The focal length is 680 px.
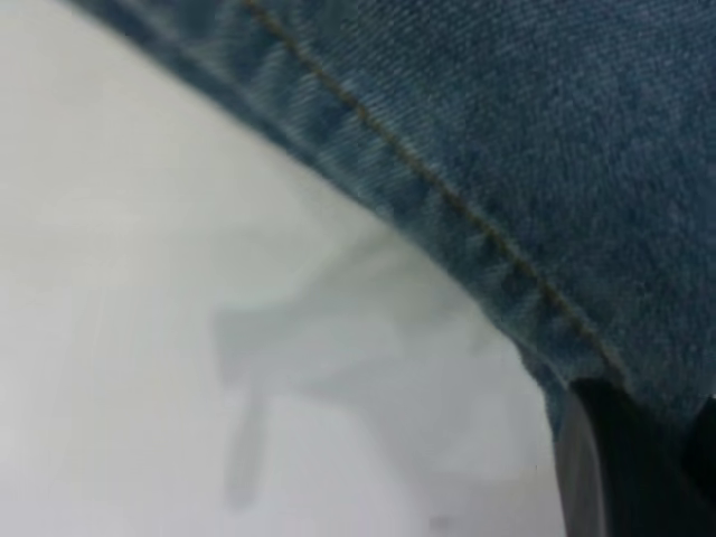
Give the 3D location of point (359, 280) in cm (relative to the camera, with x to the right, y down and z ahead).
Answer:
(-0.1, 0.1, 15.0)

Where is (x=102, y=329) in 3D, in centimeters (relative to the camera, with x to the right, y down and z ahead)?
(-6.1, 1.2, 16.0)

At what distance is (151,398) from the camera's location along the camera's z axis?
0.17 metres

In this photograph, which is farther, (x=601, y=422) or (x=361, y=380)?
(x=361, y=380)

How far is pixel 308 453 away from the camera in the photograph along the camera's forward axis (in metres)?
0.16

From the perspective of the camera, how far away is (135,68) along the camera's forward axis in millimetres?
143

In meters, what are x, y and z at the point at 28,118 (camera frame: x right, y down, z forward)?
(-0.071, -0.034, 0.146)

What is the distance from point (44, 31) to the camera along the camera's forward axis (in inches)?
5.62

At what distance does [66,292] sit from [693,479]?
0.13 meters

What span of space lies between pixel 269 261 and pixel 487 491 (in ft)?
0.24

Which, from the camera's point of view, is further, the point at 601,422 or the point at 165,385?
the point at 165,385

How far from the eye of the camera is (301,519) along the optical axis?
16.9cm

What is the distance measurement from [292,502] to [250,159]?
83 millimetres

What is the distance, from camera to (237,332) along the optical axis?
157 mm

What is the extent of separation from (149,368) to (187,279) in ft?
0.08

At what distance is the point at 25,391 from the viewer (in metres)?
0.17

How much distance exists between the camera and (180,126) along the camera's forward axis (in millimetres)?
145

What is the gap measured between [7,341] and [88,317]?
0.02 m

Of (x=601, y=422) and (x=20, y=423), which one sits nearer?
(x=601, y=422)

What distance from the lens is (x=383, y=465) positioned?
16.2cm
